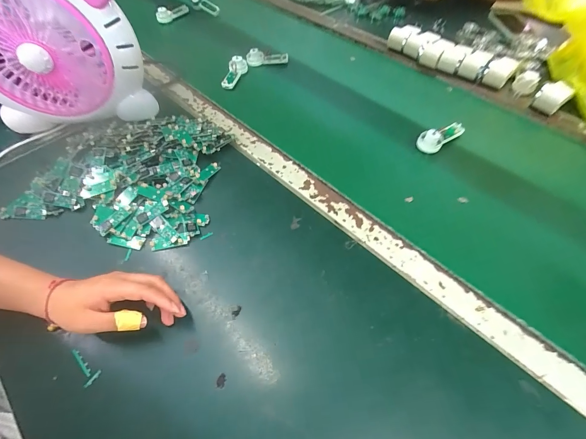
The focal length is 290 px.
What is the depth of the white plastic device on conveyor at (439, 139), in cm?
51.2
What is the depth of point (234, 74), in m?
0.607
